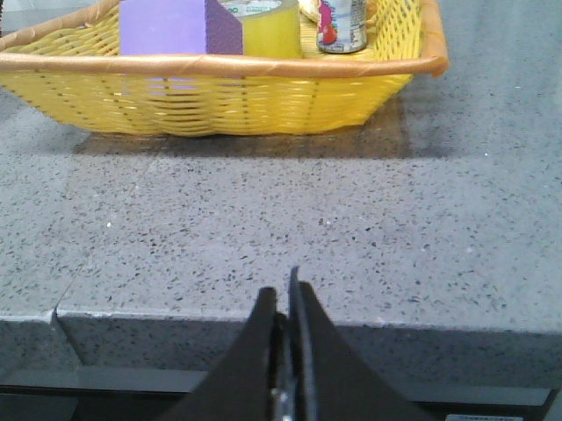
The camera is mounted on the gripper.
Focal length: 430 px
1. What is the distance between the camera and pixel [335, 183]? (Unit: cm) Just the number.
25
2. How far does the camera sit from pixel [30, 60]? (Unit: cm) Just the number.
25
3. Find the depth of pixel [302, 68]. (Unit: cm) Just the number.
23
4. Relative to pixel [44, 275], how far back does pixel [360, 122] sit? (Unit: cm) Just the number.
9
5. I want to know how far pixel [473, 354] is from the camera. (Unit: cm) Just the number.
17
